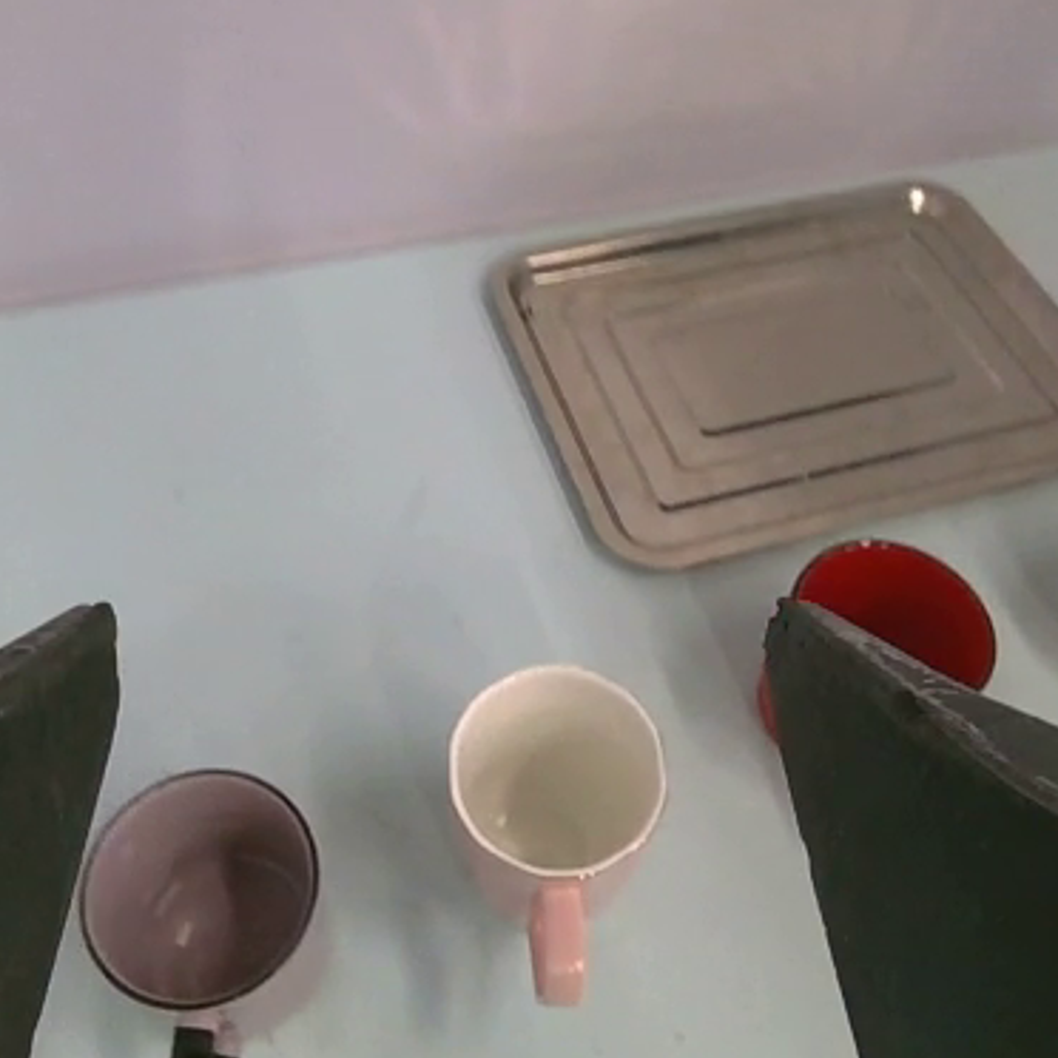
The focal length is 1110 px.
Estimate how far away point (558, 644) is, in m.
0.57
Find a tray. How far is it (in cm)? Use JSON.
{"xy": [766, 376], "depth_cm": 68.4}
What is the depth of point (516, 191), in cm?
74.9
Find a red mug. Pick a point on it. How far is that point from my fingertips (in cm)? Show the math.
Where the fingertips would meet: pixel (442, 630), depth: about 14.9 cm
Red mug: pixel (891, 590), depth: about 52.1 cm
Ahead = object depth - fingertip depth = 52.1 - 14.9 = 37.2 cm
Right of the fingertips: about 20.6 cm
Down from the fingertips: about 2.6 cm
Distance = sqrt(ahead^2 + right^2 + down^2) = sqrt(37.2^2 + 20.6^2 + 2.6^2) = 42.6 cm
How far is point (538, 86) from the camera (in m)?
0.69
